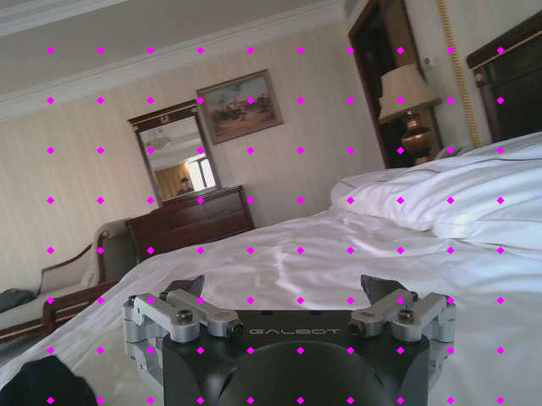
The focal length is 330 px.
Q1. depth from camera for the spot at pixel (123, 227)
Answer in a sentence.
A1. The camera is 305 cm from the spot at pixel (123, 227).

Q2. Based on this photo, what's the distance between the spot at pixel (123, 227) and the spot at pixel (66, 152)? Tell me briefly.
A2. Just about 116 cm.

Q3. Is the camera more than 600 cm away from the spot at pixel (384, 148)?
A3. No

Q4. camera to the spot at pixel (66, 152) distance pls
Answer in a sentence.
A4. The spot at pixel (66, 152) sits about 346 cm away.

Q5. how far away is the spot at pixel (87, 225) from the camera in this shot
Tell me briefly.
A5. 351 cm or so.

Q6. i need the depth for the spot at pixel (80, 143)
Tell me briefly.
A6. Close to 346 cm.

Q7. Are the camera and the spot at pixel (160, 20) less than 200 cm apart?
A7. No

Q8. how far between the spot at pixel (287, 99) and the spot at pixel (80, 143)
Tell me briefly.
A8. roughly 222 cm

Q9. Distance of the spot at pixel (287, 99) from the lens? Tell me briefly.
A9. Approximately 353 cm.

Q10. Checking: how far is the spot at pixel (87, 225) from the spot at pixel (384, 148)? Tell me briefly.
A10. About 324 cm apart.

